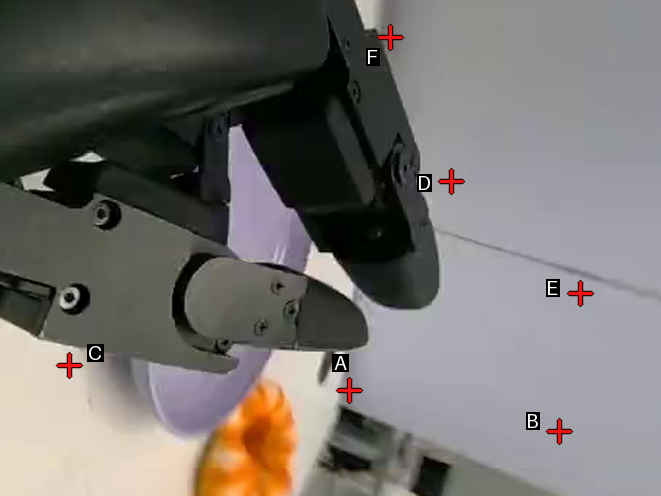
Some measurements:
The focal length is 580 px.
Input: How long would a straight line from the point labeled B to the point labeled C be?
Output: About 55.5 cm
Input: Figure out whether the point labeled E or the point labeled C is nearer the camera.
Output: The point labeled C
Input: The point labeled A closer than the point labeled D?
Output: No
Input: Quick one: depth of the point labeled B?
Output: About 64.4 cm
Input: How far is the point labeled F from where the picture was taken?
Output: About 54.2 cm
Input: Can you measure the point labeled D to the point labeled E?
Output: About 17.0 cm
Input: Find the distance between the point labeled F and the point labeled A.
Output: About 44.6 cm
